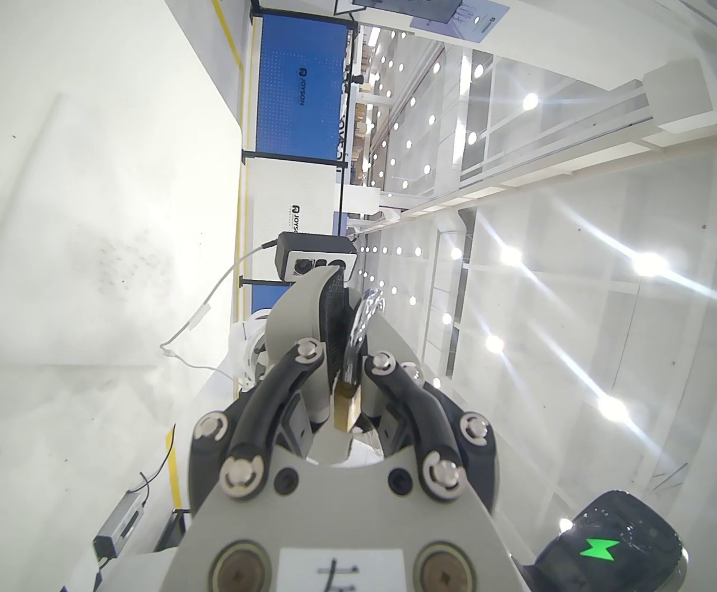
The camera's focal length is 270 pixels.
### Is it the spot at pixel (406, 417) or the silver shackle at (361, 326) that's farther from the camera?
The silver shackle at (361, 326).

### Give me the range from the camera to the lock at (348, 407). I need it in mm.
Approximately 128 mm.

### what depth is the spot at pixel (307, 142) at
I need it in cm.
Approximately 213 cm.

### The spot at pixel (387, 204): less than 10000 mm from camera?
Yep.

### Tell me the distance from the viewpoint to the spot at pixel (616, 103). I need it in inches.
Approximately 94 in.

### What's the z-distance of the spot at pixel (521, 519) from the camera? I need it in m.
Approximately 3.71 m.

